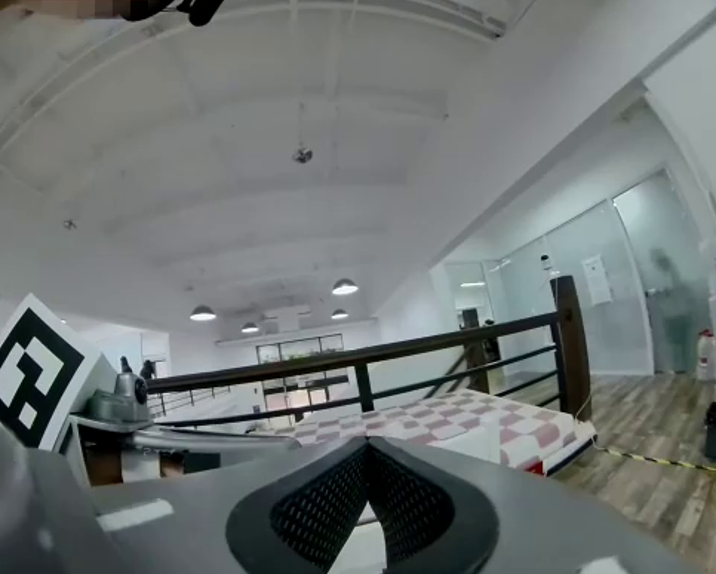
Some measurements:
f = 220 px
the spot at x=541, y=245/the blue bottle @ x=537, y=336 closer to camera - No blue bottle in view.
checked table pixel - x=466, y=417
